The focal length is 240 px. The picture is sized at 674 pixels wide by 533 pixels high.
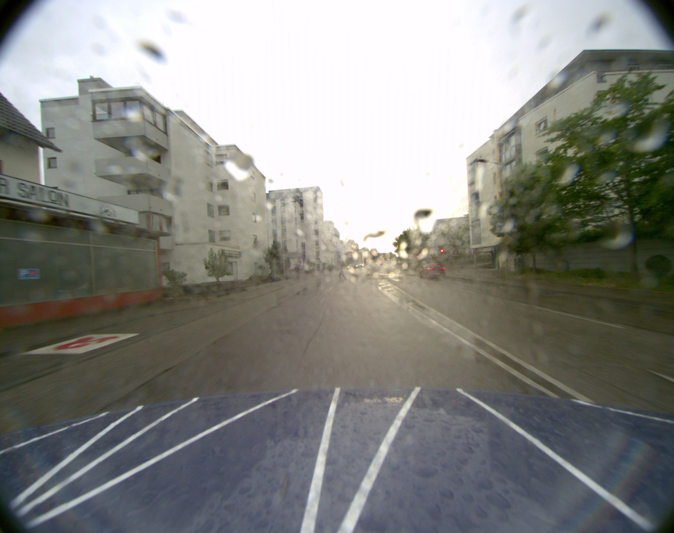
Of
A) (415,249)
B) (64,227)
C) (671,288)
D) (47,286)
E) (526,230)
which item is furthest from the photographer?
(415,249)

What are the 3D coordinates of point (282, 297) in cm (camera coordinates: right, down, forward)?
(-301, 153, 1263)

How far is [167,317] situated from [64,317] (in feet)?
10.1

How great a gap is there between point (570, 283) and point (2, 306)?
899 inches

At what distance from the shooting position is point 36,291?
282 inches

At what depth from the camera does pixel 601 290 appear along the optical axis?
10.7 meters

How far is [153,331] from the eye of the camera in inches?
251

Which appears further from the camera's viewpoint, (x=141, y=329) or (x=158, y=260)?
(x=158, y=260)

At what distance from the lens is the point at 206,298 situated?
1261 centimetres

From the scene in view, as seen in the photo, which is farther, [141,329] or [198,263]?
[198,263]

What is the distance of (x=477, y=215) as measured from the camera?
30625 millimetres

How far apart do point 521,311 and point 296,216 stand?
54.0 meters

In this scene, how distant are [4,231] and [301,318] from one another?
8550 millimetres

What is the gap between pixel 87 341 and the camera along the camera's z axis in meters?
5.60

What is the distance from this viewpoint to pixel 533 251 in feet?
54.0

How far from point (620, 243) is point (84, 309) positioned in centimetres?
2491

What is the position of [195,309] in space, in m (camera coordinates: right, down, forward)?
(-5.76, 1.64, 9.53)

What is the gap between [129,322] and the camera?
290 inches

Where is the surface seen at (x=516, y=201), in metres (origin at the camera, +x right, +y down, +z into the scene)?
(11.89, -4.50, 15.78)

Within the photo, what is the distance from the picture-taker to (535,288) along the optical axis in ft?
42.4

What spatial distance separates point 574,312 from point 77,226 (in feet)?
54.0

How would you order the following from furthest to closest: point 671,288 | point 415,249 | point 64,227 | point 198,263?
point 415,249, point 198,263, point 671,288, point 64,227

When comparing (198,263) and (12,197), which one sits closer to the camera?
(12,197)
